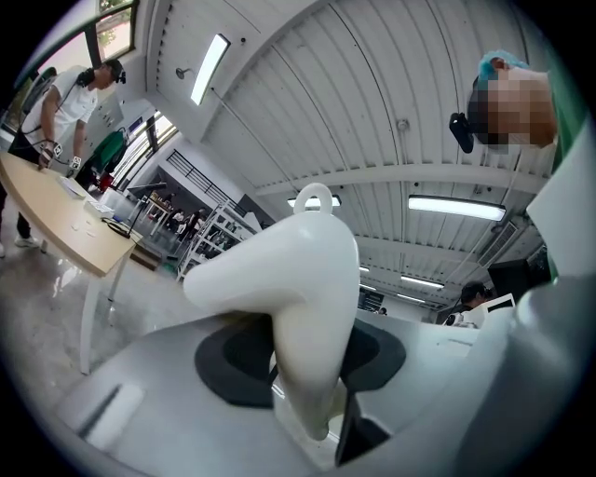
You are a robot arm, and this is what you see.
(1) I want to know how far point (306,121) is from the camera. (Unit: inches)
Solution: 59.7 in
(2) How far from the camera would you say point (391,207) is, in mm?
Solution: 2098 mm
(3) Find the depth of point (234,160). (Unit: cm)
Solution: 300.3 cm
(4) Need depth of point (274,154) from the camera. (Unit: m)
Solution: 2.336 m
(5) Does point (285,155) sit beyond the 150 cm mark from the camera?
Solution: yes
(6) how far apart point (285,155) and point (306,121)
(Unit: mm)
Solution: 798 mm
